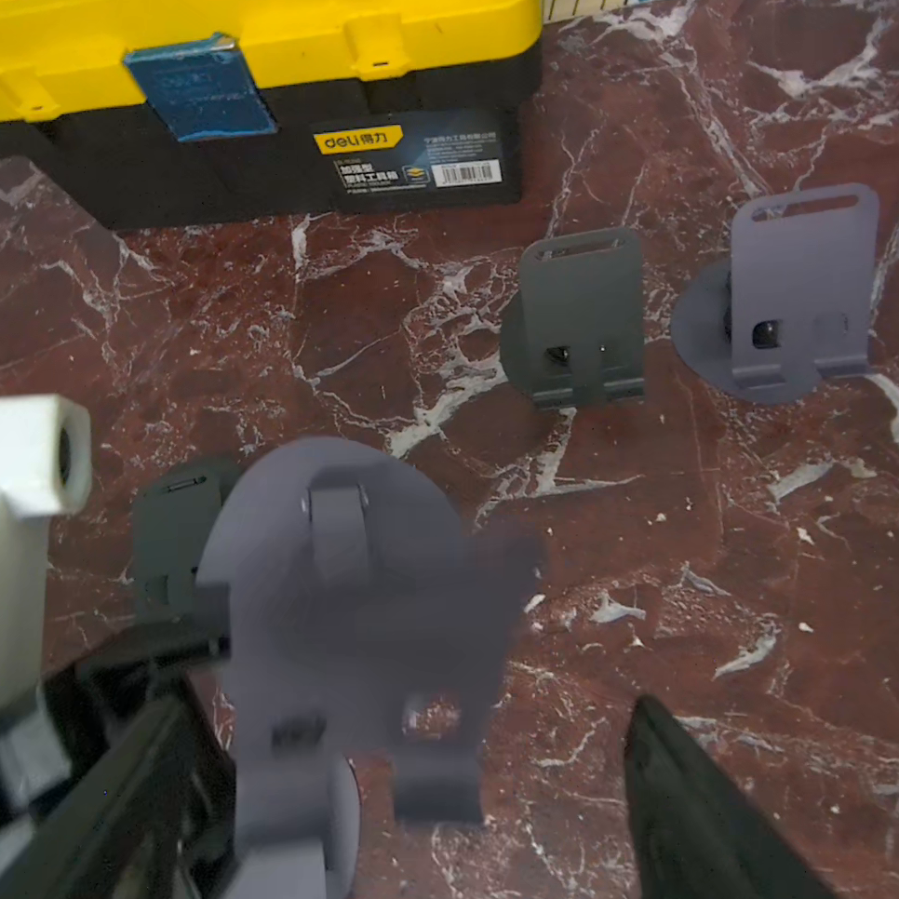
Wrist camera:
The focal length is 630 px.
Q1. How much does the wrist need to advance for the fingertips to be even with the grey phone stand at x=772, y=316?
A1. 21.7 cm

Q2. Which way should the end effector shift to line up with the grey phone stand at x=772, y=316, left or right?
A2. Right

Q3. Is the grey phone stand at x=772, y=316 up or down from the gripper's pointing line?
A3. Down

